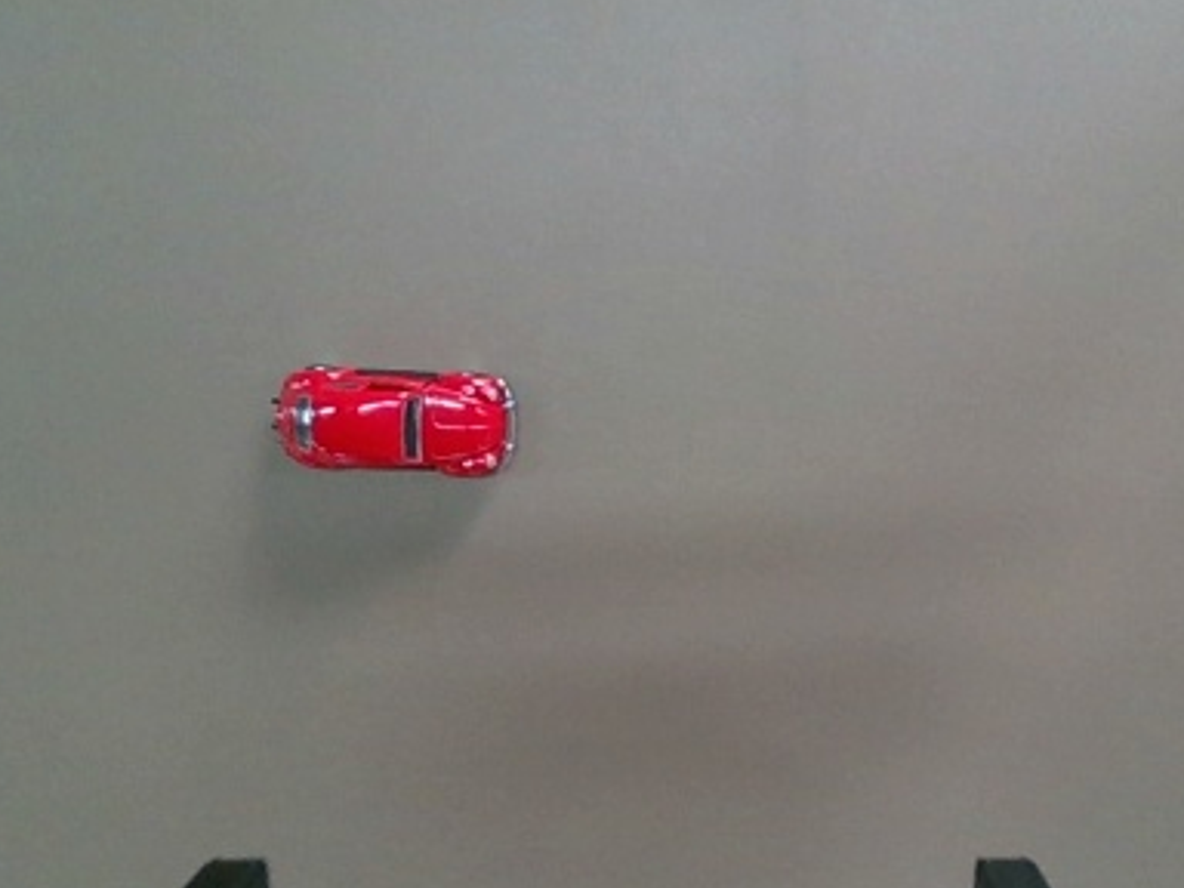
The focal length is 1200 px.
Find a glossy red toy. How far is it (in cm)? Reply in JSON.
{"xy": [337, 417], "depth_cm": 52.8}
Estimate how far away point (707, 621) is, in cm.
57.4
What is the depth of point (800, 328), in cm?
55.1
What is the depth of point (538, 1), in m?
0.529
